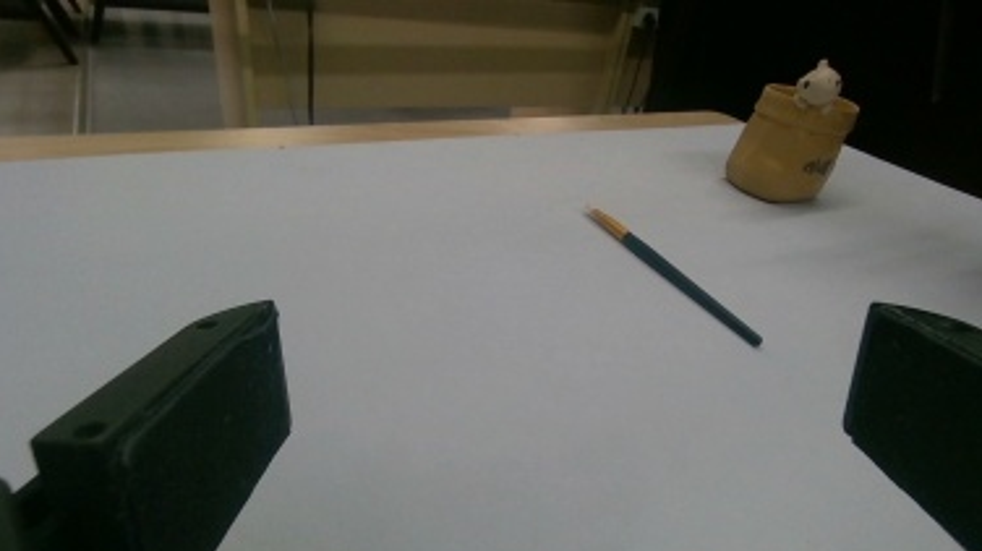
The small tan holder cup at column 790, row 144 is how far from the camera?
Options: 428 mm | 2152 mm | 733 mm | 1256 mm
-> 428 mm
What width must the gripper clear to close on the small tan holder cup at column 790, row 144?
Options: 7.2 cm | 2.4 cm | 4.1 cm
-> 7.2 cm
